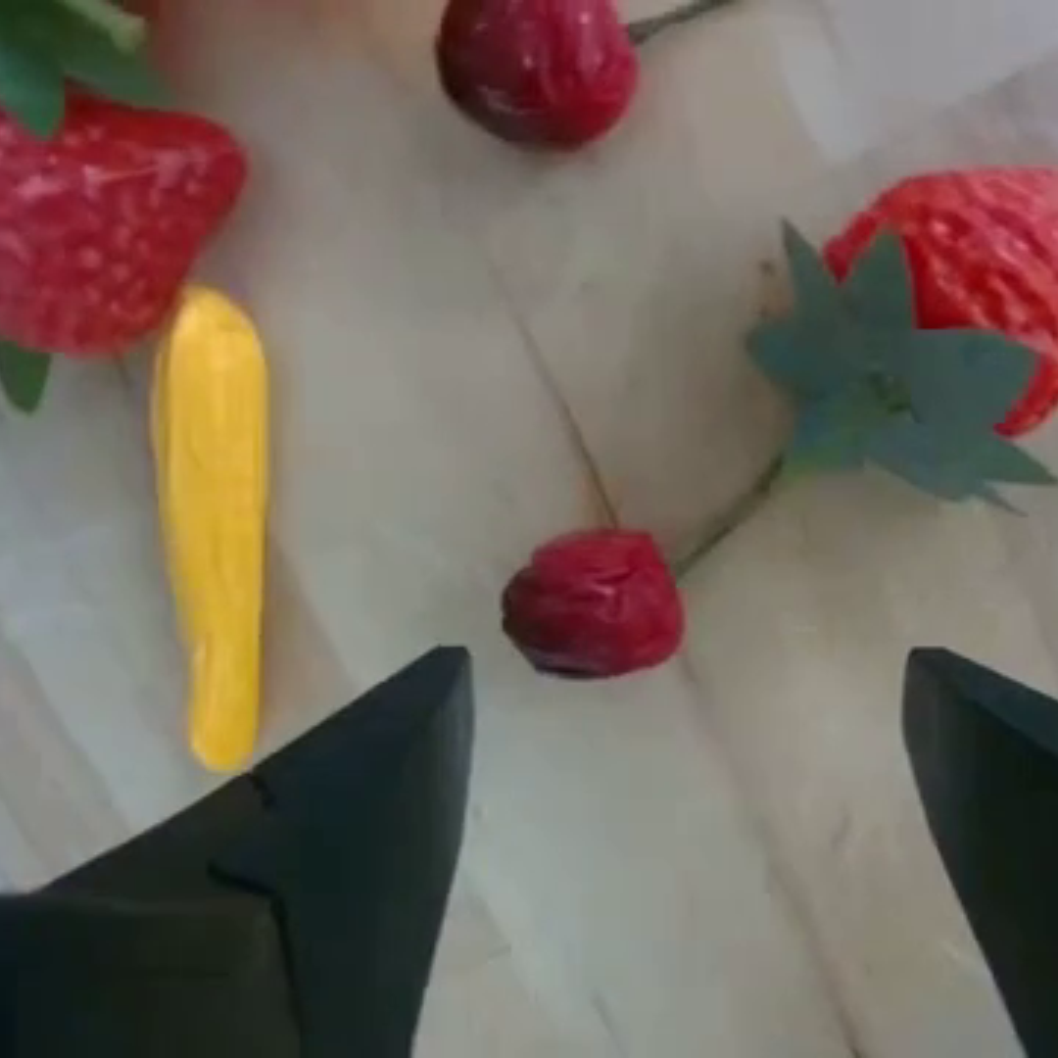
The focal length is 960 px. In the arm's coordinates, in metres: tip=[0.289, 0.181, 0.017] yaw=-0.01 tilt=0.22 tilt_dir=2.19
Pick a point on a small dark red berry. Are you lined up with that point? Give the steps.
Small dark red berry: at (592, 601)
Where the gripper would land: (724, 626)
Offset right in the picture: about -0.015 m
Offset up in the picture: about 0.009 m
Picture right, in the arm's axes = (cos(yaw), sin(yaw)) = (cos(-0.01), sin(-0.01)) = (1.000, -0.010)
Picture up, in the arm's axes = (-sin(yaw), cos(yaw)) = (0.010, 1.000)
Move = offset right * picture right + offset up * picture up = -0.015 * (1.000, -0.010) + 0.009 * (0.010, 1.000) = (-0.015, 0.009) m
New position = tip + move = (0.289, 0.181) + (-0.015, 0.009) = (0.274, 0.190) m
Length of the move = sqrt((-0.015)^2 + 0.009^2) = 0.017 m
Lined up (within 0.02 m)? 0.017 < 0.02, so yes
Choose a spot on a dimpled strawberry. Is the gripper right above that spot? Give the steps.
Dimpled strawberry: at (956, 280)
Where the gripper would land: (724, 626)
Offset right in the picture: about 0.024 m
Offset up in the picture: about 0.045 m
Picture right, in the arm's axes = (cos(yaw), sin(yaw)) = (cos(-0.01), sin(-0.01)) = (1.000, -0.010)
Picture up, in the arm's axes = (-sin(yaw), cos(yaw)) = (0.010, 1.000)
Move = offset right * picture right + offset up * picture up = 0.024 * (1.000, -0.010) + 0.045 * (0.010, 1.000) = (0.024, 0.045) m
New position = tip + move = (0.289, 0.181) + (0.024, 0.045) = (0.313, 0.226) m
Length of the move = sqrt(0.024^2 + 0.045^2) = 0.051 m
Lined up (within 0.02 m)? 0.051 >= 0.02, so no
